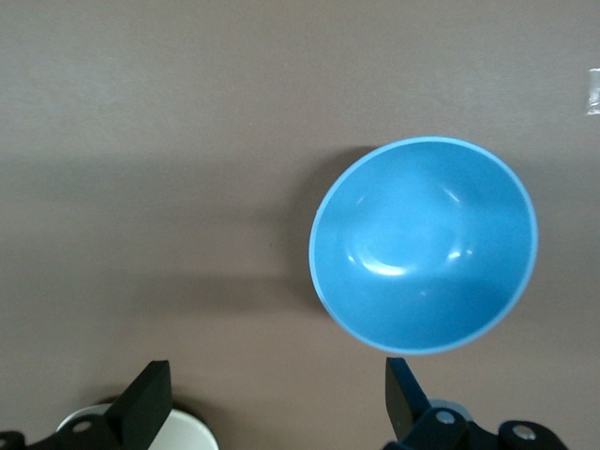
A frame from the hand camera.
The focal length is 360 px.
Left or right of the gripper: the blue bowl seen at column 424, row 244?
Hmm, right.
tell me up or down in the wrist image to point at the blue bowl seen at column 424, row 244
Camera frame says up.
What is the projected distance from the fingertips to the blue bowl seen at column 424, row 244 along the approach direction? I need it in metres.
Estimated 0.105 m.
